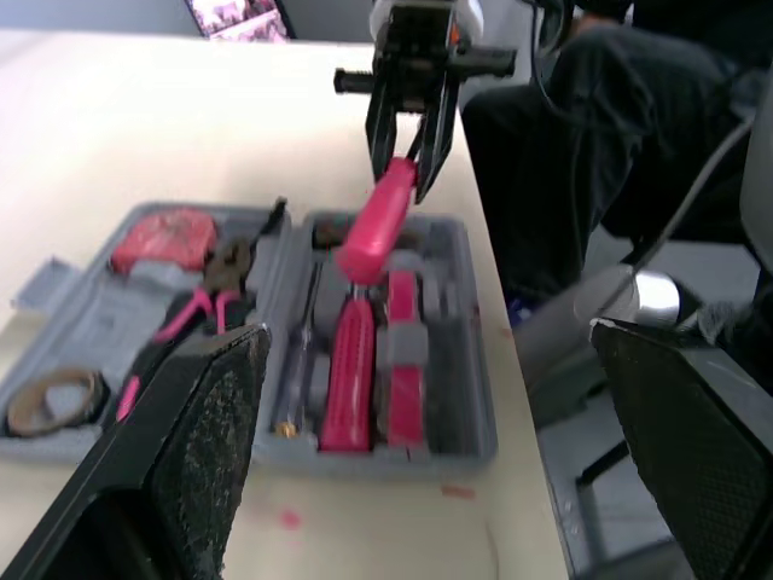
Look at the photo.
The width across the pink perforated screwdriver handle seen at x=371, y=238 works out to 0.019 metres.
Depth comparison of the tape roll seen at x=28, y=405 and the tool case seen at x=105, y=308: the farther is the tool case.
